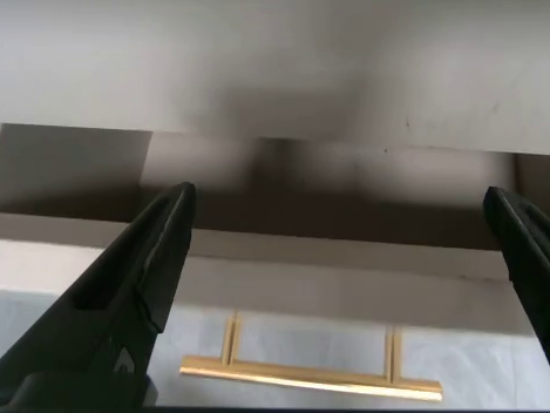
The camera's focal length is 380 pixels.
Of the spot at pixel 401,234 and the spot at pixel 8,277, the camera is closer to the spot at pixel 8,277.
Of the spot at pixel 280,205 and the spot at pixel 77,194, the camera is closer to the spot at pixel 77,194.
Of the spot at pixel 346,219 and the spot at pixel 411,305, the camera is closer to the spot at pixel 411,305.
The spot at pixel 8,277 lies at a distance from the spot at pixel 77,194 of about 11.0 centimeters.
